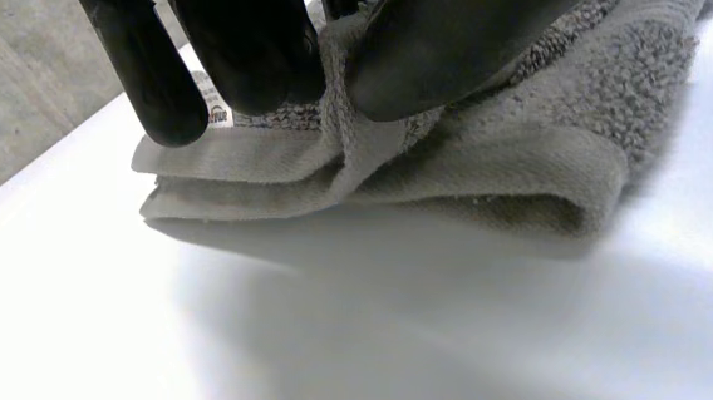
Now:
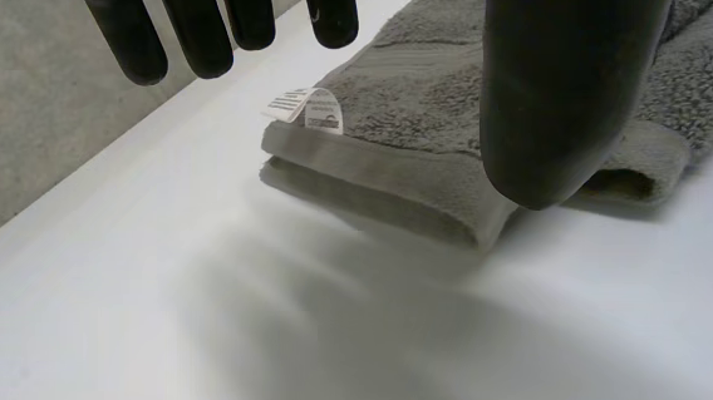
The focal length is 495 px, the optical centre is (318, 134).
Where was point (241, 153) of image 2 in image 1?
[134, 187]
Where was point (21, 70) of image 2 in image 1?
out of view
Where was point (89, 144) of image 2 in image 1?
out of view
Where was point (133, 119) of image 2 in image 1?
[34, 152]
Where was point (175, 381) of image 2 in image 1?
out of view
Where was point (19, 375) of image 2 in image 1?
out of view
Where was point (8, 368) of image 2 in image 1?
out of view
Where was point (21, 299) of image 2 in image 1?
out of view
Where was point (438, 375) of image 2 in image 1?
out of view
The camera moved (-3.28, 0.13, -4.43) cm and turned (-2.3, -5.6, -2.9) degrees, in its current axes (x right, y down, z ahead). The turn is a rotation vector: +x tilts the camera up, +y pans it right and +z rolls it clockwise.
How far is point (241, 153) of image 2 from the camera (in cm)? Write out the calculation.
Same point in image 1: (134, 187)
Lens distortion: small
With the camera's turn undone = (134, 187) rotated by (2.3, 5.6, 2.9) degrees = (186, 158)
Parallax in x = 186 - 241 = -55 px
Pixels from centre = 186 - 318 = -132 px
Depth = (focal length * move right - pixels from centre * move ahead) / parallax = (495 * (-3.28) - (-132) * (-4.43)) / (-55) = (-1623.6 - 584.76) / (-55) = -2208.36 / (-55) = 40.2 cm
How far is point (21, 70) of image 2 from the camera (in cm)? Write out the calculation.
Same point in image 1: out of view, so can't triangulate
Estimated depth ≈ 58.0 cm
